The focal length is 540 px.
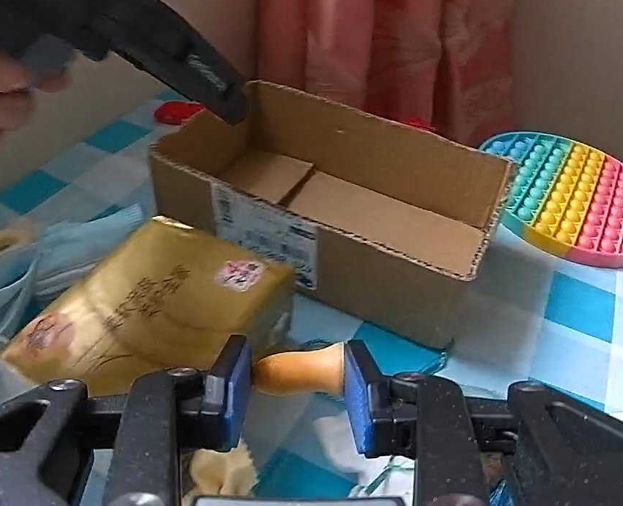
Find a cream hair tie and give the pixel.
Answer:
[1,246]

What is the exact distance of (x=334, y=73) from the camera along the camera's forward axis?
0.593m

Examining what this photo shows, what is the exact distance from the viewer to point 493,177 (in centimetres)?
37.6

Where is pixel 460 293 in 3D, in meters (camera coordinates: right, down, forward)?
(0.081, 0.022, 0.286)

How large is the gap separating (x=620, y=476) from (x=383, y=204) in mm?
371

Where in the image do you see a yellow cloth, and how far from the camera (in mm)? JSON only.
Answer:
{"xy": [219, 469], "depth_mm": 215}

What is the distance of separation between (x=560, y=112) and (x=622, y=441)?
113.7 cm

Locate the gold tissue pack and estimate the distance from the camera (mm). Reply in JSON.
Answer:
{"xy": [157, 309], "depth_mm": 252}

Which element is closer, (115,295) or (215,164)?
(115,295)

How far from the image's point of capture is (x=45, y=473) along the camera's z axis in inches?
2.53

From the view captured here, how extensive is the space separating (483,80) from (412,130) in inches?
26.69

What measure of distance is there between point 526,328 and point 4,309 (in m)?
0.329

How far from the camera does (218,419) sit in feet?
0.321

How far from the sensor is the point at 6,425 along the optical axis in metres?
0.077

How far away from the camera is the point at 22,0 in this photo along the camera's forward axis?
13.6 cm

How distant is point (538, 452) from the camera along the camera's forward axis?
0.235ft

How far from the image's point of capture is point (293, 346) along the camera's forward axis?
1.047ft

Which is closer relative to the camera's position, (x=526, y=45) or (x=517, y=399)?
(x=517, y=399)

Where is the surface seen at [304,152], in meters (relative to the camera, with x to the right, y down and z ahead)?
(-0.006, -0.084, 0.449)

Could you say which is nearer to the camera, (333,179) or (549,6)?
(333,179)
